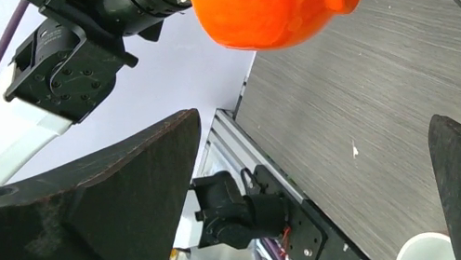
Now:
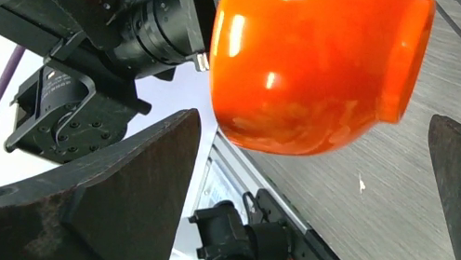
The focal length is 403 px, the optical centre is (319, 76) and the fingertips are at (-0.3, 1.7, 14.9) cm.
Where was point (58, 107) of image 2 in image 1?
[51, 55]
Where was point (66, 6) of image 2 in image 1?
out of view
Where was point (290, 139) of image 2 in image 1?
[259, 29]
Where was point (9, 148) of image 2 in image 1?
[8, 97]
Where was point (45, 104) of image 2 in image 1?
[39, 55]
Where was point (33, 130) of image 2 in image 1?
[29, 78]
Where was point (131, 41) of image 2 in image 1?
out of view
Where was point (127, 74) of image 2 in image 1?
[116, 29]
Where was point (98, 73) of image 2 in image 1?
[88, 26]
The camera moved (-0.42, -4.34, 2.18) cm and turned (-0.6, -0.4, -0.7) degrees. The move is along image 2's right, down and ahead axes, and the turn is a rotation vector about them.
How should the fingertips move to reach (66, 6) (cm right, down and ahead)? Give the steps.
Same point in image 1: out of view, so can't triangulate
Depth ≈ 23.4 cm
Right of the camera = (x − centre x) × depth ÷ focal length = (66 − 319) × 23.4 ÷ 403 = -14.7 cm
Down from the camera = (y − centre y) × depth ÷ focal length = (6 − 76) × 23.4 ÷ 403 = -4.1 cm
From the fingertips = (right, down, depth) − fingertips = (-14.7, -4.1, 23.4) − (-0.3, 1.7, 14.9) = (-14.4, -5.8, 8.5) cm
Between the fingers? no
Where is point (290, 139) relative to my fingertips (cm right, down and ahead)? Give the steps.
Same point in image 1: (259, 29)
Lens distortion: small
Corrected for the turn = (259, 29) rotated by (0.6, 0.4, 0.7) degrees = (262, 24)
Shift in y = 24 − 139 = -115 px
Pixels from centre = 24 − 76 = -52 px
Depth = (focal length × move down − pixels from centre × move ahead) ÷ shift = (403 × (-4.34) − (-52) × 2.18) ÷ (-115) = (-1749.02 − (-113.36)) ÷ (-115) = -1635.66 ÷ (-115) = 14.2 cm
Right of the camera = (x − centre x) × depth ÷ focal length = (290 − 319) × 14.2 ÷ 403 = -1.0 cm
Down from the camera = (y − centre y) × depth ÷ focal length = (139 − 76) × 14.2 ÷ 403 = 2.2 cm
From the fingertips = (right, down, depth) − fingertips = (-1.0, 2.2, 14.2) − (-0.3, 1.7, 14.9) = (-0.7, 0.5, -0.7) cm
Between the fingers? yes
